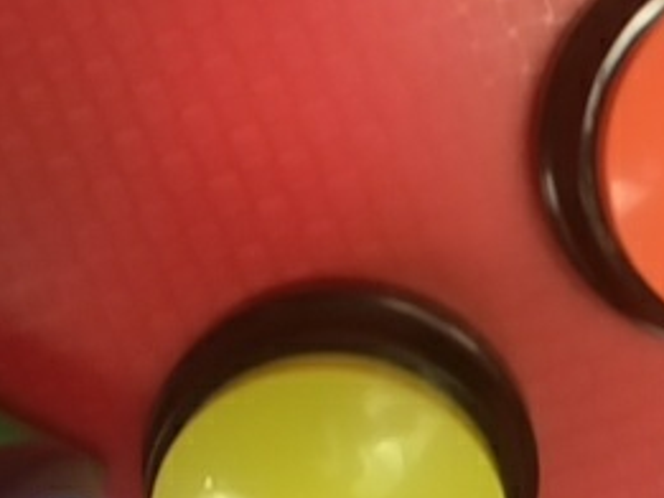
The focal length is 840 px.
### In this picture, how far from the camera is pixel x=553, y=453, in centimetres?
18.7 centimetres

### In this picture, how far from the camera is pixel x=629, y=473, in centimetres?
18.6 centimetres

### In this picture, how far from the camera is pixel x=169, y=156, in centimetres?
18.3 centimetres

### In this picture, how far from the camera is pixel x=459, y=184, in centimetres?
17.7 centimetres

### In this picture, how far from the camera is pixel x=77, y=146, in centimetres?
18.4 centimetres

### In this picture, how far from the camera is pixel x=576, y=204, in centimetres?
15.7 centimetres

